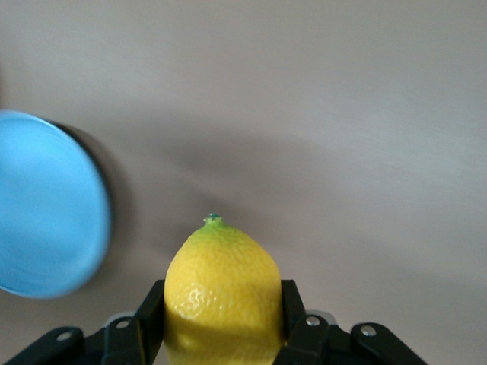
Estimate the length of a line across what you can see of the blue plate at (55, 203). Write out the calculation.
True size ≈ 18.2 cm
Edges: (55, 125), (55, 296)
Size in pixels = 296 − 125 = 171 px
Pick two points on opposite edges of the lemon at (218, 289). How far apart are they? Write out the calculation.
True size ≈ 5.5 cm
Edges: (164, 289), (281, 289)
Size in pixels = 281 − 164 = 117 px
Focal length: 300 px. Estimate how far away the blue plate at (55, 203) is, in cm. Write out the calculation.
Distance = focal length × true size / size in pixels = 300 × 18.2 / 171 = 31.9 cm
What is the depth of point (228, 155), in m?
0.29
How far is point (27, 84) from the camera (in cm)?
31.4
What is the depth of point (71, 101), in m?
0.31
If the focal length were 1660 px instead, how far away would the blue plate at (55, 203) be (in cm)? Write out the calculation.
Distance = focal length × true size / size in pixels = 1660 × 18.2 / 171 = 176.7 cm
